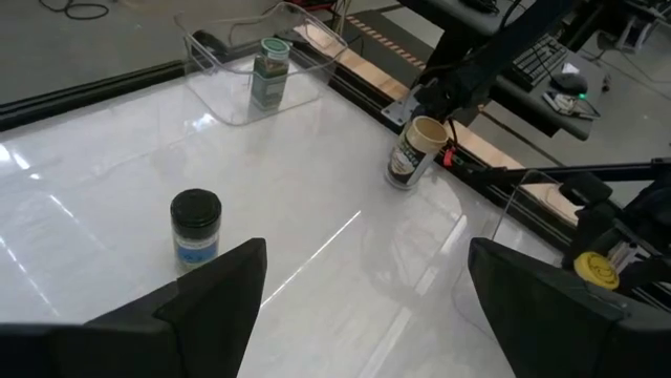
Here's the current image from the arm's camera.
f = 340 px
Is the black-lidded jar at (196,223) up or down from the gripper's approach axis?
It's down in the gripper's frame.
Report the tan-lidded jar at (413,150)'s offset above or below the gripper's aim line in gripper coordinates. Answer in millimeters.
You'd move 62 millimeters down.
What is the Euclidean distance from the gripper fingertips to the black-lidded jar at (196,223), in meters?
approx 0.235 meters
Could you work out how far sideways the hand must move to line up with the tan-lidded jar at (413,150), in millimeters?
Something like 103 millimeters to the right.
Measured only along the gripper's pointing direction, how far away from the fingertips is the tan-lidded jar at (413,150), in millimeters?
Looks like 411 millimeters.
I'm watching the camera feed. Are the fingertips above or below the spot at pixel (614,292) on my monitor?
The fingertips appear above the spot at pixel (614,292) in the image.
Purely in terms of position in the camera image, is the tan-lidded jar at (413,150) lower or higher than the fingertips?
In the camera image, the tan-lidded jar at (413,150) appears higher than the fingertips.
